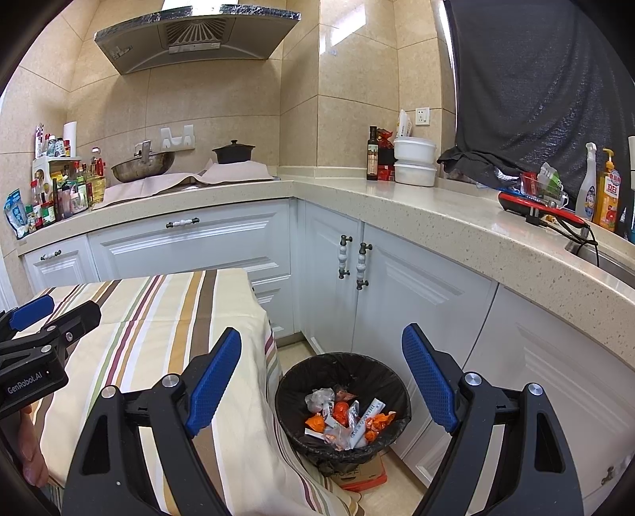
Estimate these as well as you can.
**Please tell me the depth of the spot at (x=228, y=255) as seen from the camera.**
84.7 centimeters

**Can you tell how far the spot at (x=177, y=144) is from the camera?**
98.1 centimeters

**What's the camera depth reading for the spot at (x=444, y=142)?**
86.0 centimeters

**Which has the larger depth value, the spot at (x=351, y=334) or the spot at (x=135, y=353)?**
the spot at (x=351, y=334)

**what depth is the spot at (x=315, y=323) at**
96.1 centimeters

**In three-dimensional space, how far apart are the spot at (x=444, y=142) and the spot at (x=315, y=323)?**
95.4 centimeters

**In three-dimensional space, how far apart are the spot at (x=177, y=144) and the spot at (x=351, y=334)?**
121.0 centimeters

**From this vantage point, how far off is the spot at (x=281, y=106)?**
117.8 centimeters

